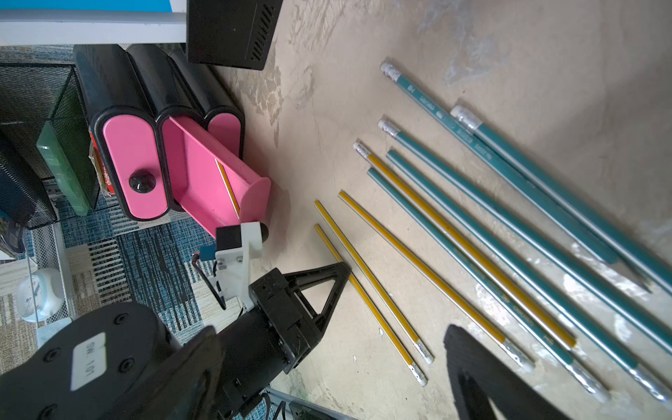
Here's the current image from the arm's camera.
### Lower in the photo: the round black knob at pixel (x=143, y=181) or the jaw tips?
the jaw tips

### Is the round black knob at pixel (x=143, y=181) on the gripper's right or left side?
left

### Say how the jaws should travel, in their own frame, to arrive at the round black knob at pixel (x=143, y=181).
left by 0.272 m; down by 0.031 m; forward by 0.253 m

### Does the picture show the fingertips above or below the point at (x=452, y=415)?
above

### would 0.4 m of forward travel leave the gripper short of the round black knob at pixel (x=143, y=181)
nope

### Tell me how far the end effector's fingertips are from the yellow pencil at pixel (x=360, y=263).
0.158 m

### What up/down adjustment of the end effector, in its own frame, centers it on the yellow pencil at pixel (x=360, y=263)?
down by 0.073 m

